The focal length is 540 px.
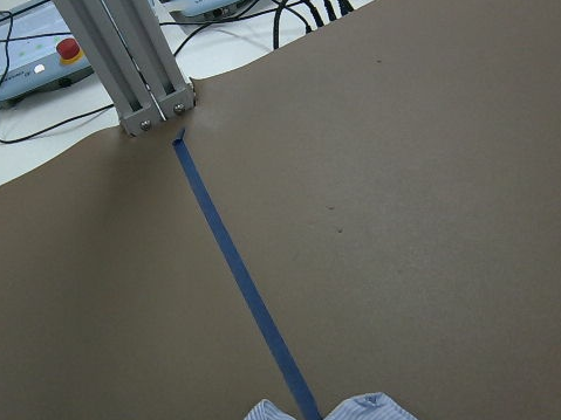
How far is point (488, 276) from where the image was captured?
33.0 centimetres

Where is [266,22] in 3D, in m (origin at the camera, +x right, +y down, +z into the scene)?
(-0.019, -0.249, 0.726)

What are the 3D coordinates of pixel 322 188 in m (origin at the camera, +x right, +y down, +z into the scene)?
(0.031, -0.015, 0.398)

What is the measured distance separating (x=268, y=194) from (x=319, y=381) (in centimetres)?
15.0

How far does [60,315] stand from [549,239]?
329mm

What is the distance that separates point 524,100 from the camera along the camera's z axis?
1.337ft

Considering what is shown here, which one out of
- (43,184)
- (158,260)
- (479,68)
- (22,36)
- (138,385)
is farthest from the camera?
(22,36)

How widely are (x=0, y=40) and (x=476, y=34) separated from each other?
68.8 cm

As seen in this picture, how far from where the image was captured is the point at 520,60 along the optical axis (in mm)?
433

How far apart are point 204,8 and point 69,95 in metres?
0.218

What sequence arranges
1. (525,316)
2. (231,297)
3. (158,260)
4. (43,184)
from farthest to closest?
(43,184) → (158,260) → (231,297) → (525,316)

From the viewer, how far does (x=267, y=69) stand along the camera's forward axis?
1.631 feet

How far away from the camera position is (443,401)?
0.291 m

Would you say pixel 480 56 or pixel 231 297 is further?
pixel 480 56

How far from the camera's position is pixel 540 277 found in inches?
12.68

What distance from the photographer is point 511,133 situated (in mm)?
392

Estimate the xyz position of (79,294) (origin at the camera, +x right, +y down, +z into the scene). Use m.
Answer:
(-0.148, 0.062, 0.389)

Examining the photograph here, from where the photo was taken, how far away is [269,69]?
496 mm

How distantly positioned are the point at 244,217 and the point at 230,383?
125 mm

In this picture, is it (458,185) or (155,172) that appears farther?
(155,172)

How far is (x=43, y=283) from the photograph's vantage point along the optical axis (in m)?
0.402

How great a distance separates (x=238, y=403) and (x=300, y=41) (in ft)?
1.110

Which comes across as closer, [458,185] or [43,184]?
[458,185]
